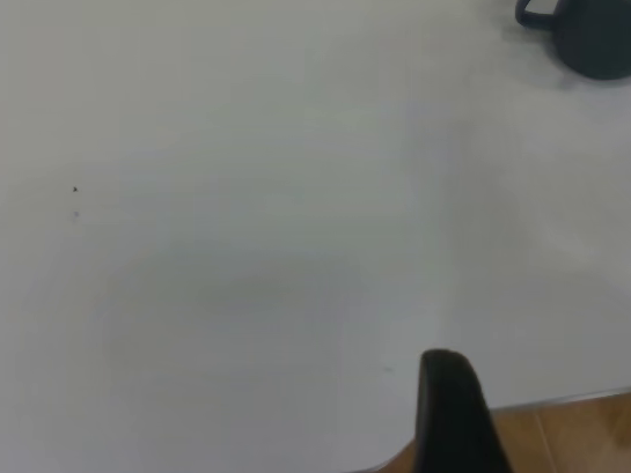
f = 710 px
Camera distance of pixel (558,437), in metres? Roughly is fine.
Around 1.26 metres.
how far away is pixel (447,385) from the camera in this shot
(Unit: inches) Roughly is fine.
Looks like 4 inches.
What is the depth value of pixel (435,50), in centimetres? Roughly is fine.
60 centimetres.
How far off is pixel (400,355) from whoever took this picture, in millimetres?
Pixel (400,355) sits about 483 millimetres away.
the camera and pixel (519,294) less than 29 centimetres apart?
No
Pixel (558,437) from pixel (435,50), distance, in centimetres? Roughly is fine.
Just about 89 centimetres.
